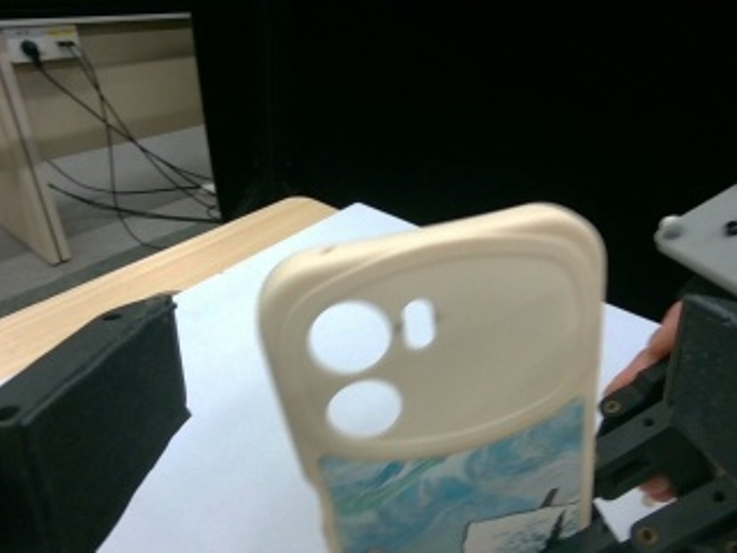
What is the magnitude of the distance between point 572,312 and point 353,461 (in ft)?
0.219

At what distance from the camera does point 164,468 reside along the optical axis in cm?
29.1

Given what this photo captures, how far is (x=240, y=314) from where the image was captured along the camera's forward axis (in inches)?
16.16

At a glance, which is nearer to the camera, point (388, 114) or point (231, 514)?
point (231, 514)

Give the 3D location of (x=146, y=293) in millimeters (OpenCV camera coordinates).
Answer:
(-201, 16, 458)

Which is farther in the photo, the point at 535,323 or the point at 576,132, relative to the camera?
the point at 576,132

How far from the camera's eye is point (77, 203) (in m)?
1.953

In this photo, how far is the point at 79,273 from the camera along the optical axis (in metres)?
1.586

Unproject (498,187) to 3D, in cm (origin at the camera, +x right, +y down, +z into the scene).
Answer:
(28.2, -19.1, 107.0)

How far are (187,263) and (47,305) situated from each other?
123mm

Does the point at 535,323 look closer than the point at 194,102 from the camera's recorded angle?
Yes

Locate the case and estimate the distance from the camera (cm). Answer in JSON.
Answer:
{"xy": [450, 346], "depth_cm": 12.0}

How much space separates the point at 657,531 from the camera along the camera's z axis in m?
0.142

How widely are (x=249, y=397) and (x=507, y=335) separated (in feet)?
0.839

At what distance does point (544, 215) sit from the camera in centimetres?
11.3

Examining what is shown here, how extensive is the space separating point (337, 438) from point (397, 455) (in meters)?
0.017

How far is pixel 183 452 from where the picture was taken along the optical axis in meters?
0.300

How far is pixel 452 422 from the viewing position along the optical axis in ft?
0.419
